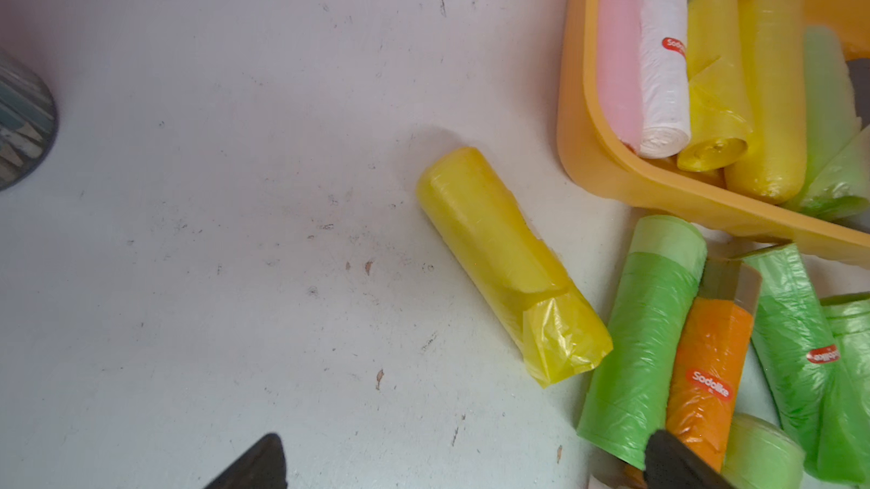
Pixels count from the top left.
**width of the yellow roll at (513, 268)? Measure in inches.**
1.8 inches

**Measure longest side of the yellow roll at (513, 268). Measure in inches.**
5.4 inches

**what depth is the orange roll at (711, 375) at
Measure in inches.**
8.6 inches

